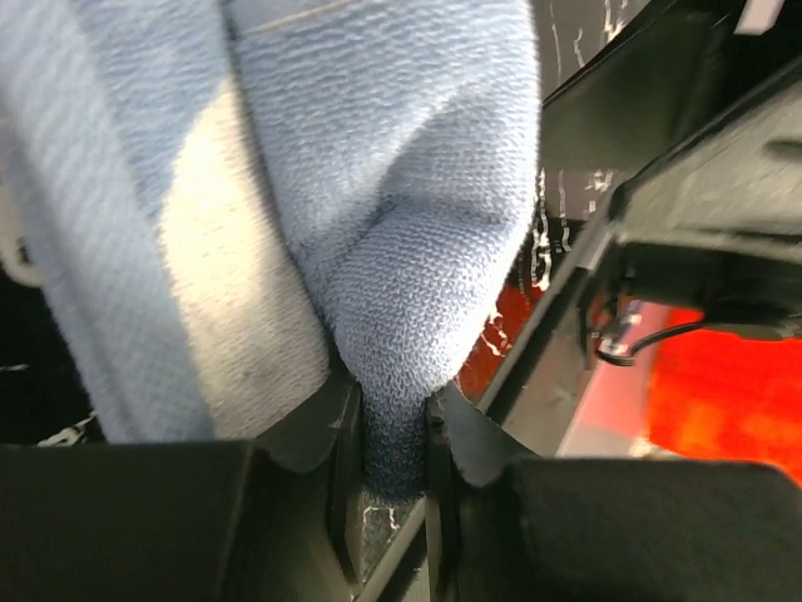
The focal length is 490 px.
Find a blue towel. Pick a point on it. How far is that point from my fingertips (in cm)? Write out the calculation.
Where the fingertips would meet: pixel (396, 369), depth ≈ 14.9 cm
Blue towel: pixel (216, 163), depth ≈ 10.3 cm
Forward = object depth − fingertip depth = 10.3 − 14.9 = -4.6 cm
Right of the fingertips ≈ -3.8 cm
Down from the fingertips ≈ -4.9 cm
Total distance = √(forward² + right² + down²) = √((-4.6)² + (-3.8)² + (-4.9)²) = 7.7 cm
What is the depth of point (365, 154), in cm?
10.4
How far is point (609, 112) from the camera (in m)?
0.168
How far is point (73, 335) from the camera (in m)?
0.095
